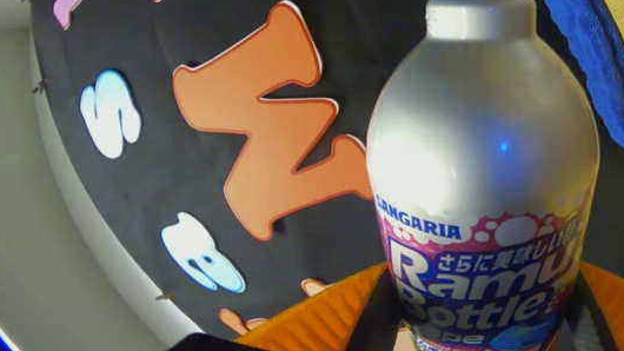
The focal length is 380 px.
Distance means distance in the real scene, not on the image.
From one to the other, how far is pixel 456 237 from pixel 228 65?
0.631 meters

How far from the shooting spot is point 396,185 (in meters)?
0.091

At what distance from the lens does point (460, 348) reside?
0.368 feet

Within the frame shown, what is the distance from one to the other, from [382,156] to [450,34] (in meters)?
0.038

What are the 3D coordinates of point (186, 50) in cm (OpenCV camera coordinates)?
(-26.8, -25.2, 68.6)

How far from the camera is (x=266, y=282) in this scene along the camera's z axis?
0.802 m

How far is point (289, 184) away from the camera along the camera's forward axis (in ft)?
2.168

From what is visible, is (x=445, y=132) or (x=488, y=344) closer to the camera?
(x=445, y=132)

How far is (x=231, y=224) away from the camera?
778 mm

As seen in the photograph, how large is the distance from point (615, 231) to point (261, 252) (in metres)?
0.659

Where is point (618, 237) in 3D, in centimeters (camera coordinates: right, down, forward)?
(47.1, 14.0, 45.4)

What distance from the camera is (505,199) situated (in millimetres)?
75

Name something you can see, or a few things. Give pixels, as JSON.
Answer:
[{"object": "silver water bottle", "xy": [483, 154]}]

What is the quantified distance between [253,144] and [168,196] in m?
0.323

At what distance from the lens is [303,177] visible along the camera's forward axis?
643 millimetres

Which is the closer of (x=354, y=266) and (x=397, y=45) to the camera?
(x=397, y=45)

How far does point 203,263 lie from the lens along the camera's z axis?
0.893 meters

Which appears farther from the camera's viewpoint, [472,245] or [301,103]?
[301,103]
